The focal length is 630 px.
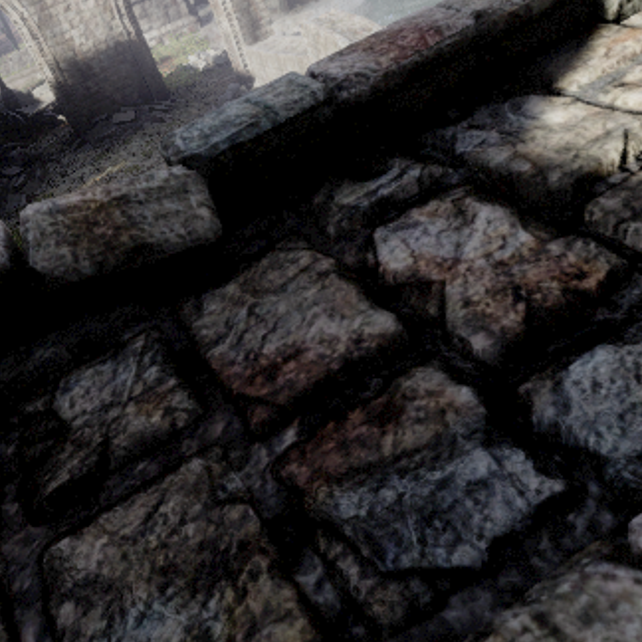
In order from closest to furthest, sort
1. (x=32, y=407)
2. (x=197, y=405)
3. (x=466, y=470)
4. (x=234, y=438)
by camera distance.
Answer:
(x=466, y=470)
(x=234, y=438)
(x=197, y=405)
(x=32, y=407)

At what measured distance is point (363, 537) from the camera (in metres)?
1.15

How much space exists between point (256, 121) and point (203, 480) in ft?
3.72

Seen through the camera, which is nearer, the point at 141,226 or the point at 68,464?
the point at 68,464

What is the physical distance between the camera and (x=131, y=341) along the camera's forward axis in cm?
174

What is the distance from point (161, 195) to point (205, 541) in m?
1.05

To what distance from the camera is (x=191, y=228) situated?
71.7 inches

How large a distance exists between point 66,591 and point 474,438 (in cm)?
84

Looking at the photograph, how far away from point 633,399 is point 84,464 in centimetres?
117

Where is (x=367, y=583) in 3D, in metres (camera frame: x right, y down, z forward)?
(0.08, 0.44, 1.09)

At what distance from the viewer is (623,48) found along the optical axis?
87.7 inches

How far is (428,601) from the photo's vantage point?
1.05m

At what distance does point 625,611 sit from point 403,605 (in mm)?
410

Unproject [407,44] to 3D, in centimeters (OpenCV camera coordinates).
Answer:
(28, -92, 207)

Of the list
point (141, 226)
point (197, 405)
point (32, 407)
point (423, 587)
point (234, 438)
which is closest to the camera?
point (423, 587)

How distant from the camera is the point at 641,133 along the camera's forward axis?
71.9 inches

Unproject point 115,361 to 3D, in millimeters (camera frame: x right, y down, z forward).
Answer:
(-555, 105, 1698)

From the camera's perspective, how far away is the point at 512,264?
1570mm

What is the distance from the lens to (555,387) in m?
1.28

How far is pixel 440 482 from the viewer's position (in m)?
1.19

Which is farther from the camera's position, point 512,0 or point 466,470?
point 512,0

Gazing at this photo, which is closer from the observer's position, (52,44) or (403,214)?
(403,214)

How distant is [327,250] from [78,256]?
0.72 meters
